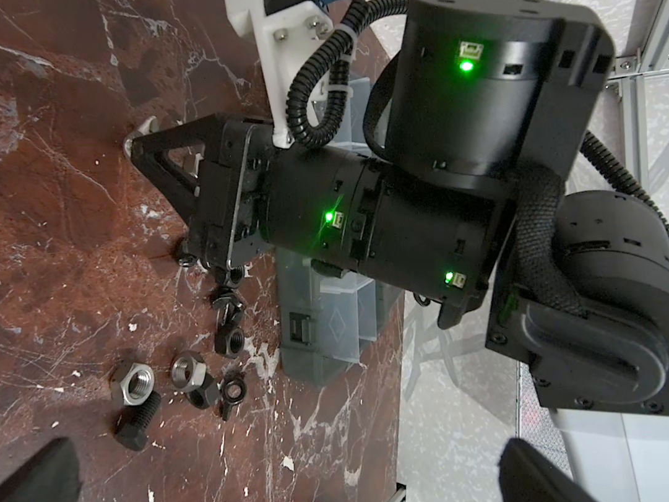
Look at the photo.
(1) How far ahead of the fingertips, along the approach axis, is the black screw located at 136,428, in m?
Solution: 0.118 m along the approach axis.
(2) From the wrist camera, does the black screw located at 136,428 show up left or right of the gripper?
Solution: Left, no doubt.
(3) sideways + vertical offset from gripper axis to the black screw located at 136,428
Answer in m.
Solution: It's 0.095 m left and 0.134 m down in the gripper's frame.
